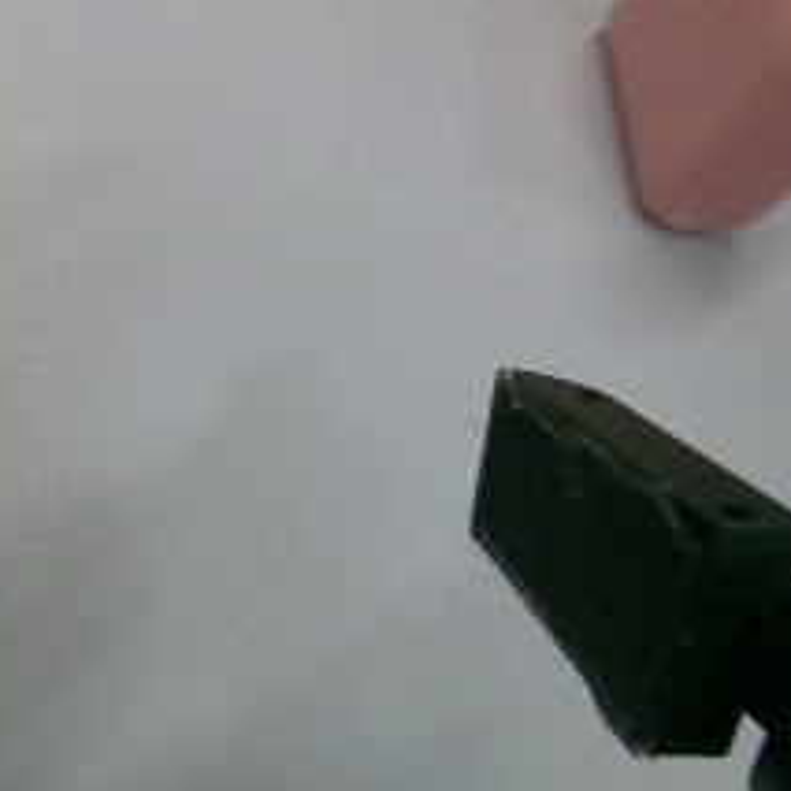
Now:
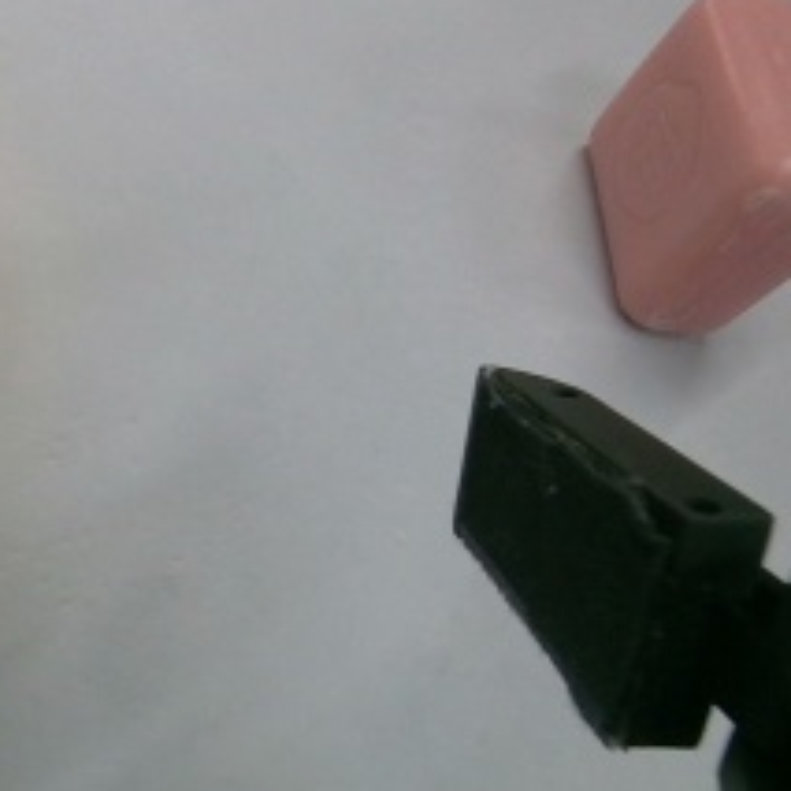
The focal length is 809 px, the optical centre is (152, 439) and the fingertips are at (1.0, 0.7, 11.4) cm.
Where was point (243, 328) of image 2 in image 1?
[228, 234]
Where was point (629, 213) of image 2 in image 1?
[653, 97]
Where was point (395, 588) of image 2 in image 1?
[402, 514]
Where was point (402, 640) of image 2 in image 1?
[411, 570]
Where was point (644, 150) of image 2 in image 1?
[672, 26]
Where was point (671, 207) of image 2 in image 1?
[703, 87]
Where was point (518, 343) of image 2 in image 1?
[530, 247]
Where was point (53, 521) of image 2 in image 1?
[20, 451]
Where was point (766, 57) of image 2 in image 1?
out of view
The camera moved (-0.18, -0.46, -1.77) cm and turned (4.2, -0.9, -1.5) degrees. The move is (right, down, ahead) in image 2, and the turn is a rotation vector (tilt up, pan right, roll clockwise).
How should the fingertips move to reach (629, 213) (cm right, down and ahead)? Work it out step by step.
In image 1: (653, 97)
Lens distortion: small
With the camera's turn undone = (653, 97) rotated by (-4.2, 0.9, 1.5) degrees = (665, 175)
Disparity in y = 175 - 213 = -38 px
Pixels from centre = 175 - 439 = -264 px
Depth = (focal length * move down - pixels from centre * move ahead) / disparity = (809 * (-0.46) - (-264) * (-1.77)) / (-38) = (-372.14 - 467.28) / (-38) = -839.42 / (-38) = 22.1 cm
Right of the camera ~ 13.2 cm
Down from the camera ~ -6.2 cm
From the fingertips = (right, down, depth) - fingertips = (13.2, -6.2, 22.1) - (1.0, 0.7, 11.4) = (12.2, -6.9, 10.7) cm
If I closed now, would that point be between the fingertips? no
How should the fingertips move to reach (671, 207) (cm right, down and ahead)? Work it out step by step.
In image 1: (703, 87)
Lens distortion: small
With the camera's turn undone = (703, 87) rotated by (-4.2, 0.9, 1.5) degrees = (714, 166)
Disparity in x = 714 - 671 = 43 px
Pixels from centre = 714 - 152 = 562 px
Depth = (focal length * move right - pixels from centre * move ahead) / disparity = (809 * (-0.18) - 562 * (-1.77)) / 43 = (-145.62 - (-994.74)) / 43 = 849.12 / 43 = 19.7 cm
Right of the camera ~ 12.8 cm
Down from the camera ~ -5.7 cm
From the fingertips = (right, down, depth) - fingertips = (12.8, -5.7, 19.7) - (1.0, 0.7, 11.4) = (11.8, -6.4, 8.3) cm
If I closed now, would that point be between the fingertips? no
